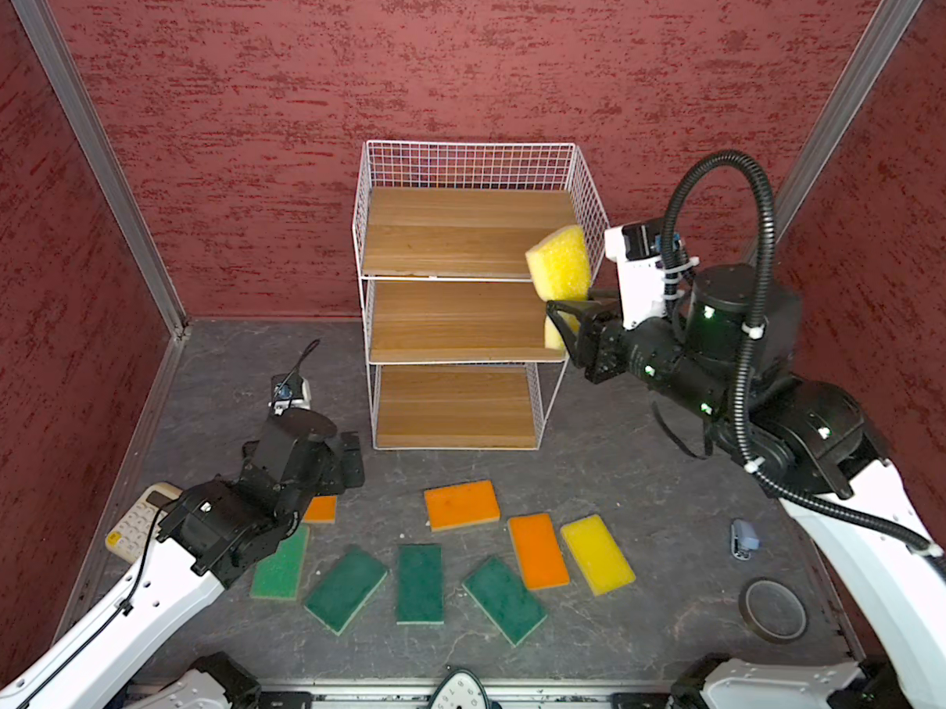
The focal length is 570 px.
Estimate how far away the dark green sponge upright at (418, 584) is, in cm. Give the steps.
Actual span ≈ 11.8 cm
Edges: (418, 543), (418, 624)
Span in pixels = 624 - 543 = 81 px
Distance from the camera = focal length × actual span / span in pixels = 570 × 11.8 / 81 = 83.0 cm
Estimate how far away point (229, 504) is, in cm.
50.1
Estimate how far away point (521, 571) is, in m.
0.885
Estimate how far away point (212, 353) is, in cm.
119.4
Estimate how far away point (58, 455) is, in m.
0.873
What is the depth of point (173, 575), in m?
0.461
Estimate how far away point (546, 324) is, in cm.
60.0
